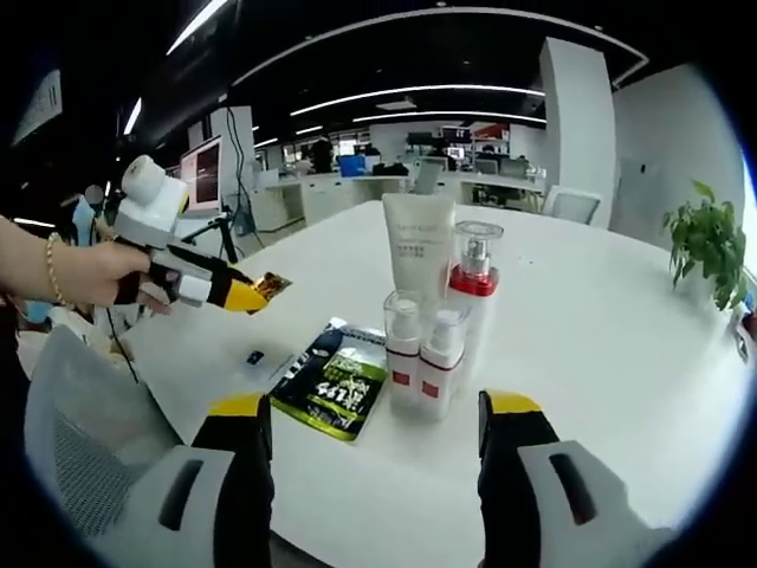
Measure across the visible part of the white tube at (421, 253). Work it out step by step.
True size ≈ 5.0 cm
Edge pixels: (392, 253), (450, 253)
Size in the image = 450 - 392 = 58 px
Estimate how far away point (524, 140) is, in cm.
430.1
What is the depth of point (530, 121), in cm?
401.5
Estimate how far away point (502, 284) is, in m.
0.420
